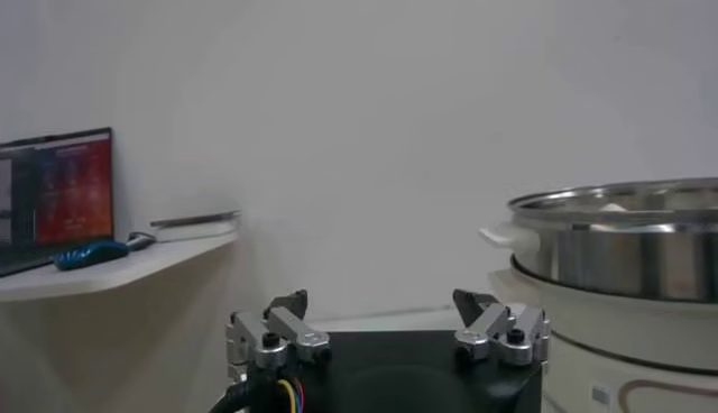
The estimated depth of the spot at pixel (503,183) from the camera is 0.70 m.
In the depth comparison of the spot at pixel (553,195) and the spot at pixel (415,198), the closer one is the spot at pixel (553,195).
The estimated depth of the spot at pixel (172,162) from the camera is 0.73 m.
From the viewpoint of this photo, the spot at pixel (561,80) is 0.68 m away.
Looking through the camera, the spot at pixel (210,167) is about 0.73 m away.
